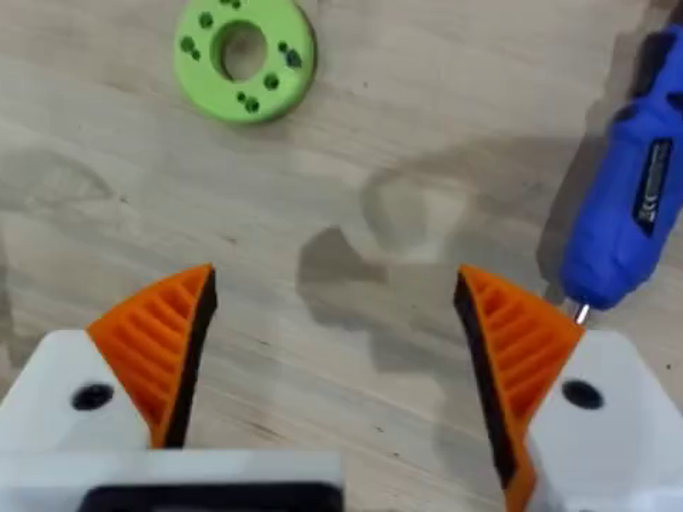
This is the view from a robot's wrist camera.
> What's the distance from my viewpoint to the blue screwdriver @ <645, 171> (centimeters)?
About 27.9 cm.
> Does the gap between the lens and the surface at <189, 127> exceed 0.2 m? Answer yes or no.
yes
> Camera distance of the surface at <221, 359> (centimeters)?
Maybe 37.8 cm.
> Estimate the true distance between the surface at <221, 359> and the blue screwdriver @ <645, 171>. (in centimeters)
Just about 29.2 cm.
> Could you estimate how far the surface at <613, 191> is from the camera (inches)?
It's roughly 11.2 in from the lens.
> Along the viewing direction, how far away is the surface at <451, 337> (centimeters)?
It's roughly 34.9 cm from the lens.
